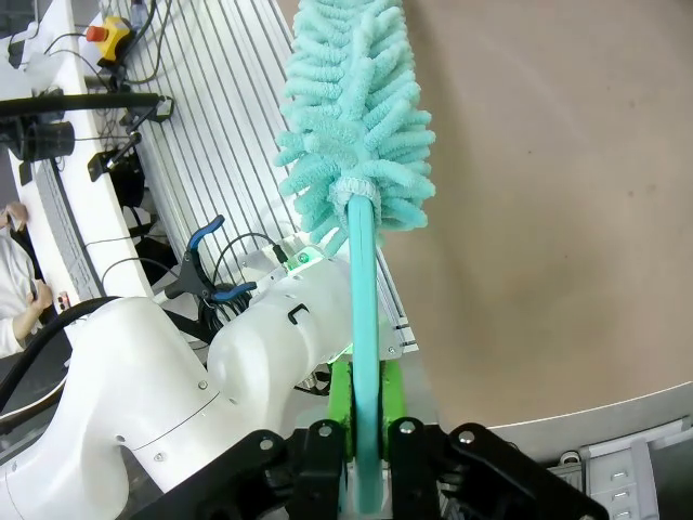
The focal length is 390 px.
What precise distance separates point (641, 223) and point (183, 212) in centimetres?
75.2

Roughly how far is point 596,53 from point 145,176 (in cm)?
82.2

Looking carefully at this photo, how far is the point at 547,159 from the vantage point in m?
0.316

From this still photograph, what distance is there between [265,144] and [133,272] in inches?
14.50

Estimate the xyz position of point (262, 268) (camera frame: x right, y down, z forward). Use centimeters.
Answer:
(-12.2, -0.5, 66.8)

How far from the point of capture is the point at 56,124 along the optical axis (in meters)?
0.669

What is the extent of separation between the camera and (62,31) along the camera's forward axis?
0.625 meters

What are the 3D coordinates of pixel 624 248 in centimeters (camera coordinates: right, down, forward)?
(27.1, -2.1, 29.9)

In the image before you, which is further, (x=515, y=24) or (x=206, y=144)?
(x=206, y=144)

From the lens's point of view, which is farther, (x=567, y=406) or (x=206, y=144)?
(x=206, y=144)

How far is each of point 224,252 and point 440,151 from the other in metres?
0.476

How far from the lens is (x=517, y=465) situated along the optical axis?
82mm

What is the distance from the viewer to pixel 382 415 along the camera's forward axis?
11.9cm

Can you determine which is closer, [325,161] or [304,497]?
[304,497]

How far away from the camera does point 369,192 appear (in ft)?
0.471

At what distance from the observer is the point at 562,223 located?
327 mm

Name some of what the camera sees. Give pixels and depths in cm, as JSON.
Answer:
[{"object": "teal fluffy microfibre duster", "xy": [352, 108], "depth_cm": 14.9}]

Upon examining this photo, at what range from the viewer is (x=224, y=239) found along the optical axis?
28.09 inches
